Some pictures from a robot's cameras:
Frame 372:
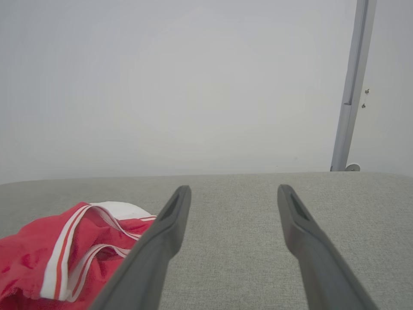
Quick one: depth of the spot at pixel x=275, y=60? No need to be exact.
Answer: around 50 cm
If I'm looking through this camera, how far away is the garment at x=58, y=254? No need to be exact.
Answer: around 23 cm
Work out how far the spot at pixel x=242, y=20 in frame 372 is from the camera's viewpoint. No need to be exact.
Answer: around 47 cm
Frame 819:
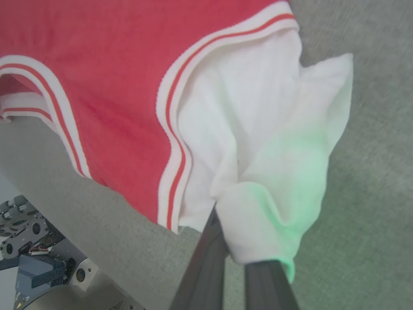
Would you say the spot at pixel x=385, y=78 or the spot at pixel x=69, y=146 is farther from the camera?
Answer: the spot at pixel x=69, y=146
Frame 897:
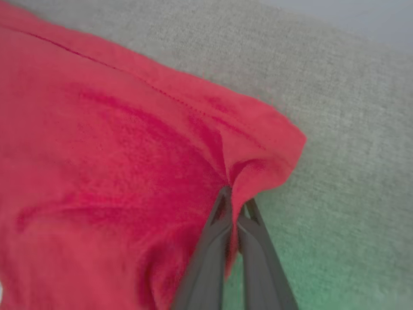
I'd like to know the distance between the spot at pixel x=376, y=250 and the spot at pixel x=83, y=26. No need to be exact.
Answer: around 25 cm
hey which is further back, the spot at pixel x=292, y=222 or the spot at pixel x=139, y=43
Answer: the spot at pixel x=139, y=43
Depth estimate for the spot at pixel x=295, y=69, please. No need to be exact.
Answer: around 14 cm
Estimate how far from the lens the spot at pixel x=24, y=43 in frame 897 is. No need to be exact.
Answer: around 16 cm
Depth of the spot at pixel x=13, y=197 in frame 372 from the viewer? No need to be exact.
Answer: around 52 cm
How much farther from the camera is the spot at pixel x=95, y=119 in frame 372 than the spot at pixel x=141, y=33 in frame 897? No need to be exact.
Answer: 48 cm
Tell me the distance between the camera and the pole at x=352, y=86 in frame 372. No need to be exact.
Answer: around 56 cm
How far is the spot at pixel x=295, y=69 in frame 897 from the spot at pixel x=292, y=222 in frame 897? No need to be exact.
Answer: around 10 cm
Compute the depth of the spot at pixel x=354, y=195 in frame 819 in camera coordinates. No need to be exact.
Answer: around 11 cm
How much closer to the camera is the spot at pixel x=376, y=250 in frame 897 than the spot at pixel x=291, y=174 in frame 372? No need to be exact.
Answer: 32 cm
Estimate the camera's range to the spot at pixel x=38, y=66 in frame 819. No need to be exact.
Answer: around 19 cm
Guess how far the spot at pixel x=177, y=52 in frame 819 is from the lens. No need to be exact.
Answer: around 14 cm
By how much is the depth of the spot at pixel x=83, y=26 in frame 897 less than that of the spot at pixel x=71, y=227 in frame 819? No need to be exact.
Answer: 4 cm
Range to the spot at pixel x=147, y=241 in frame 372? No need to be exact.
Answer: around 9 cm
